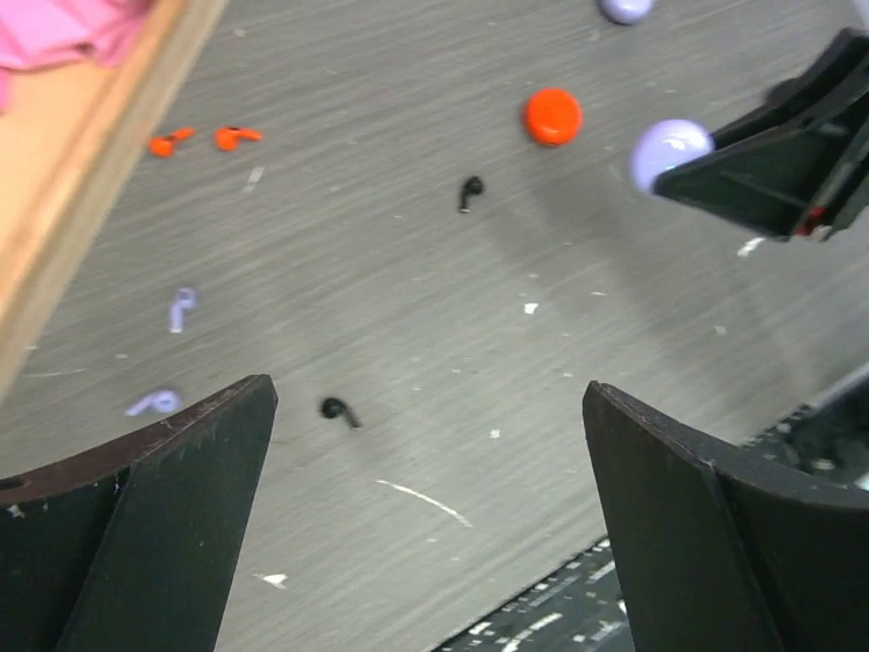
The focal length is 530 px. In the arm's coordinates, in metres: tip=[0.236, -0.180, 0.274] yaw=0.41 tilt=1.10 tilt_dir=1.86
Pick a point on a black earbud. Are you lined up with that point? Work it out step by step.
Black earbud: pixel (471, 186)
Going straight down, the gripper lands at: (353, 417)
Error right in the picture ≈ 0.088 m
Error up in the picture ≈ 0.187 m
Picture right, in the arm's axes = (cos(yaw), sin(yaw)) = (cos(0.41), sin(0.41)) = (0.917, 0.399)
Picture up, in the arm's axes = (-sin(yaw), cos(yaw)) = (-0.399, 0.917)
Move = error right × picture right + error up × picture up = 0.088 × (0.917, 0.399) + 0.187 × (-0.399, 0.917) = (0.006, 0.207) m
Target = tip + move = (0.236, -0.180) + (0.006, 0.207) = (0.242, 0.027) m
Distance to move = √(0.006² + 0.207²) = 0.207 m
Lined up (within 0.02 m)? 0.207 ≥ 0.02, so no
